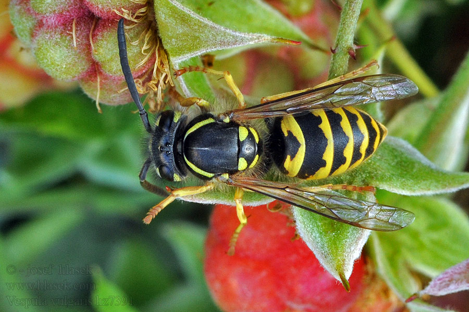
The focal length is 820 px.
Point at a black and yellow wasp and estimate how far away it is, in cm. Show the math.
Position in the image: (284, 144)
Endpoints: (149, 142), (374, 148)
Size in pixels = sqrt((374 - 149)^2 + (148 - 142)^2) = 225 px
Actual size: about 1.4 cm
Distance = focal length * actual size / size in pixels = 820 * 1.4 / 225 = 5.1 cm
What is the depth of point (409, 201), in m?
0.057
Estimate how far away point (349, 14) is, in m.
0.047
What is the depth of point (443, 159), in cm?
5.7
